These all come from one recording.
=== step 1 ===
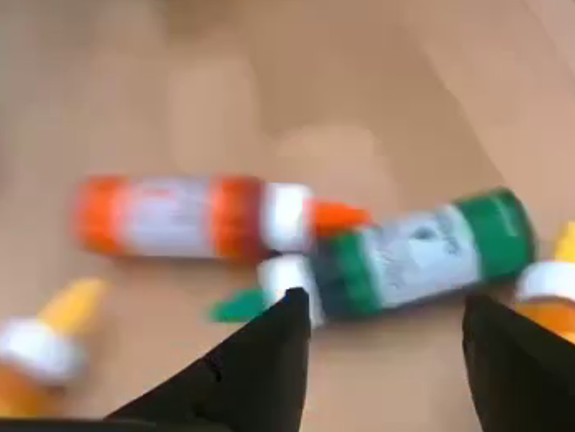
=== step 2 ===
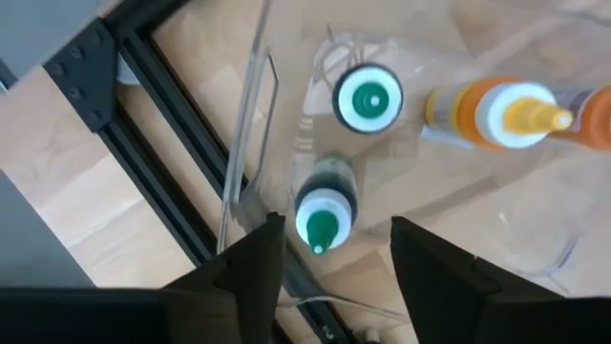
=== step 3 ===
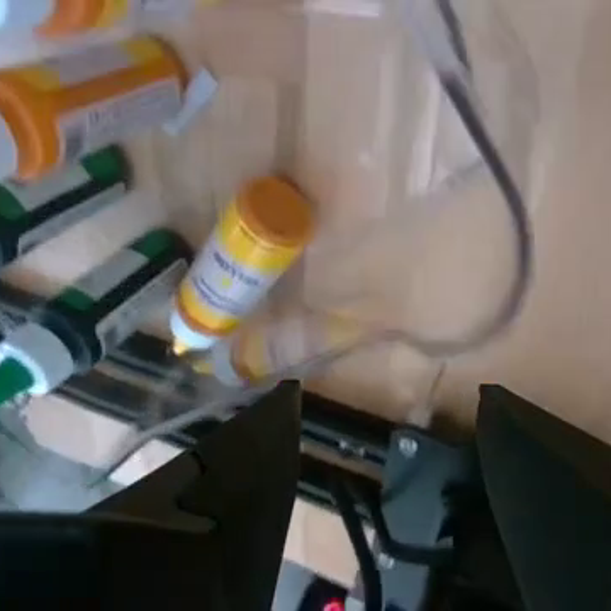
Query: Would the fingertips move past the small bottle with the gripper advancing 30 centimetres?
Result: yes
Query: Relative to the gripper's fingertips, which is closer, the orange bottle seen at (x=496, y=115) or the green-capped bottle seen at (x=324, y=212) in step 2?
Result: the green-capped bottle
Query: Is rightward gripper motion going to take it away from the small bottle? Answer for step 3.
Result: yes
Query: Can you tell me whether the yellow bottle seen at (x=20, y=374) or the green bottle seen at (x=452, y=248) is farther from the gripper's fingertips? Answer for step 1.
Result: the yellow bottle
